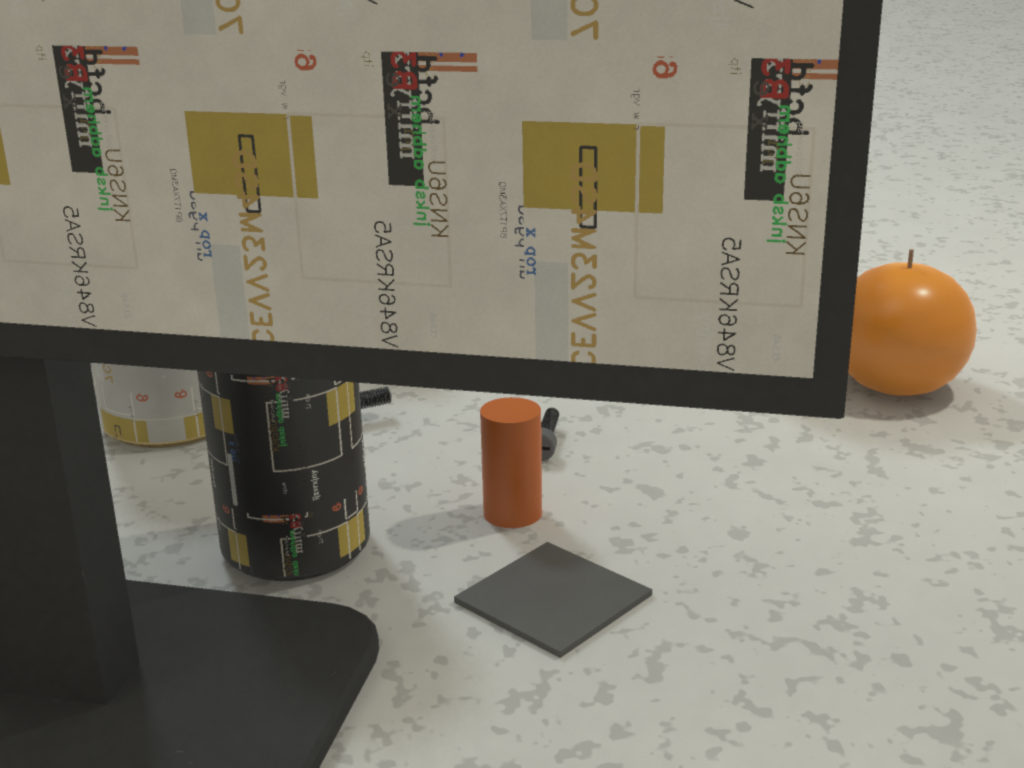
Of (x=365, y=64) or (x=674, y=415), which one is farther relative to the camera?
(x=674, y=415)

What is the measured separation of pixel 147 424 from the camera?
0.66 metres

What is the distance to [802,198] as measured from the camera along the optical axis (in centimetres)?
32.3

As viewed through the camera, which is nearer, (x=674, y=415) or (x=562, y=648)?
(x=562, y=648)

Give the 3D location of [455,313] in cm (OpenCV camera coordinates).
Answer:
(-1.6, -1.9, 35.7)

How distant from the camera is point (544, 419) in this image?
2.189ft

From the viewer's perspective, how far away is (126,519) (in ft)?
1.98

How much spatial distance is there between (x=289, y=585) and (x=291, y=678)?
8.0 cm

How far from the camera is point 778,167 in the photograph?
0.32m

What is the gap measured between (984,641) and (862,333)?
221 millimetres

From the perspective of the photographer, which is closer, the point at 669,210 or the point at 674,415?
the point at 669,210

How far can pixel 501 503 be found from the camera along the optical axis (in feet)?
1.92

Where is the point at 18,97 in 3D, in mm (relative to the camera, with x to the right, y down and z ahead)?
(-138, -80, 361)

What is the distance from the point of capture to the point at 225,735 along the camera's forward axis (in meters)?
0.44

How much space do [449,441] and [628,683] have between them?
0.720 ft

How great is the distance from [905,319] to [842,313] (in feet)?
1.18

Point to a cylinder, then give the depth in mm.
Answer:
(511, 462), 575 mm

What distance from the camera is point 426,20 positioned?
32.6cm
